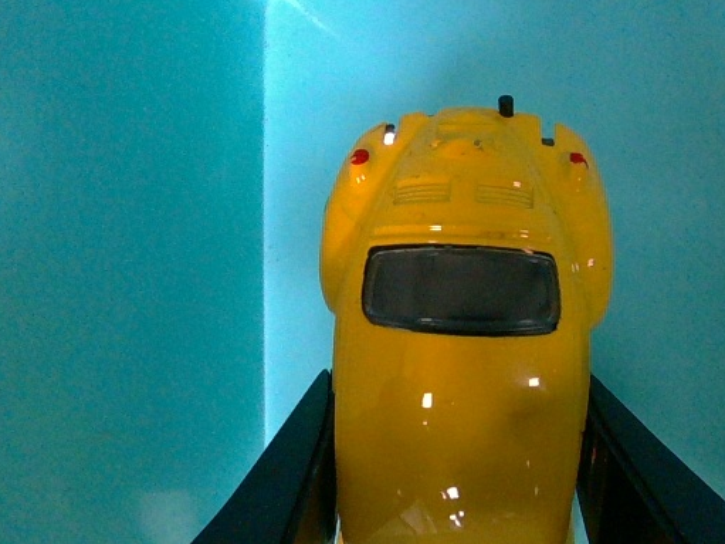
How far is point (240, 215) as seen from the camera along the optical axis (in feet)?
0.525

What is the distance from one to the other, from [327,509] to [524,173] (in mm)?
56

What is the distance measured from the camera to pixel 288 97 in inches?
6.74

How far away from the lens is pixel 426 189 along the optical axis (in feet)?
0.260

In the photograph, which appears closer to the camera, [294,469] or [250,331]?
[294,469]

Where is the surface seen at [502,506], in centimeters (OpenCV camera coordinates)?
(1.8, 3.1, 7.3)

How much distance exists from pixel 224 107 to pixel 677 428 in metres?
0.139

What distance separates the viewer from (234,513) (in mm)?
66

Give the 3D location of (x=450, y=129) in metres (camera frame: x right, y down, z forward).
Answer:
(0.014, -0.022, 0.086)

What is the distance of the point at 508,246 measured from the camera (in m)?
0.074

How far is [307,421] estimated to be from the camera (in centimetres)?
7.9

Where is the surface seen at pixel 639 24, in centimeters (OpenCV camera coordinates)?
(6.8, -6.1, 13.3)

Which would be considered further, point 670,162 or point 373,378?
point 670,162

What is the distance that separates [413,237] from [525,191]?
0.69 inches

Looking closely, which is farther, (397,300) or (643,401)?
(643,401)

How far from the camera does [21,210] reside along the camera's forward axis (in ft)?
0.356

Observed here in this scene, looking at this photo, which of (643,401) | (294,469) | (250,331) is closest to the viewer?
(294,469)

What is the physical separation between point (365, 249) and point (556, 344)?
0.029m

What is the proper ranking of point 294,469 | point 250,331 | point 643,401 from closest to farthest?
point 294,469 → point 643,401 → point 250,331

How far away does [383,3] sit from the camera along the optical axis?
0.164 meters

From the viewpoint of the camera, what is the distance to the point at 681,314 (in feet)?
0.413

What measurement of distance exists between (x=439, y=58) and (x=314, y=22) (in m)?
0.044

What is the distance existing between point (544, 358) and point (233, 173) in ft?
0.362
